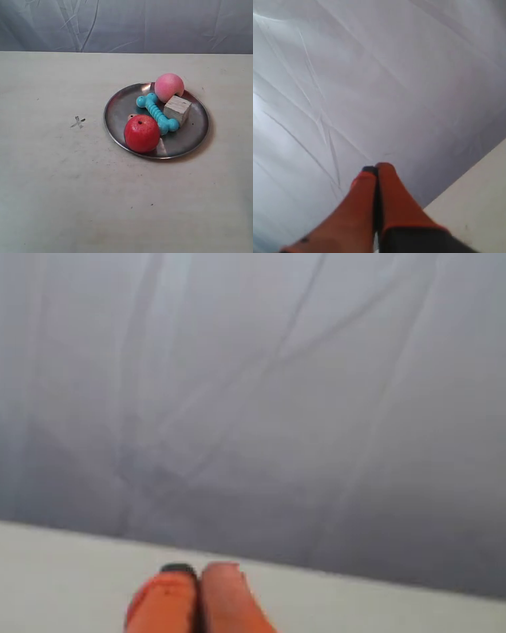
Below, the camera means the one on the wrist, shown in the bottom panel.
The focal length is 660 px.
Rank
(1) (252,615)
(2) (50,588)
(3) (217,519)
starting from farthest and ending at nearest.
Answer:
(3) (217,519)
(2) (50,588)
(1) (252,615)

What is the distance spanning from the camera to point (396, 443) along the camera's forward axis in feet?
2.669

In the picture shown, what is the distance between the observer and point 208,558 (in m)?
0.732

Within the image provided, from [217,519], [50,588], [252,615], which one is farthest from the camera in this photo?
[217,519]

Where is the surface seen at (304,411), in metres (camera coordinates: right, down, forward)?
(0.060, -0.037, 0.777)

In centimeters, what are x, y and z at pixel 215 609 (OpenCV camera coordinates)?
(-0.6, 2.5, 9.7)

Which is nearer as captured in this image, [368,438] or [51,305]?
[51,305]

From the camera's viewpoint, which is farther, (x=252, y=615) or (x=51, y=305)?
(x=51, y=305)

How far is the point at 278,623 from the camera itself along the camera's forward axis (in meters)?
0.650

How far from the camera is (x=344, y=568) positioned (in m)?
0.902

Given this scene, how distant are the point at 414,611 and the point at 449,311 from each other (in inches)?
12.90

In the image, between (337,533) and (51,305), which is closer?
(51,305)

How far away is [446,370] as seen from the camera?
30.29 inches

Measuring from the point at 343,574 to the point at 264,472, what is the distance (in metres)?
0.199

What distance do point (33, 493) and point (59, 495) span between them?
0.031m

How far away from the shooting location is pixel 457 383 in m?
0.780

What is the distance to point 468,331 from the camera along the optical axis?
0.747 m

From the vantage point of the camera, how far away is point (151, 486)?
2.654 ft

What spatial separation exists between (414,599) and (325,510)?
0.150 m

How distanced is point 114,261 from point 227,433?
23.7cm

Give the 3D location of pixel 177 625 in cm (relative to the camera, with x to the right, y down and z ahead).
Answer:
(-1.1, 2.5, 9.1)

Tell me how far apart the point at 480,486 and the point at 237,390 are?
0.341 metres

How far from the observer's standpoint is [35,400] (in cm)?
73.3
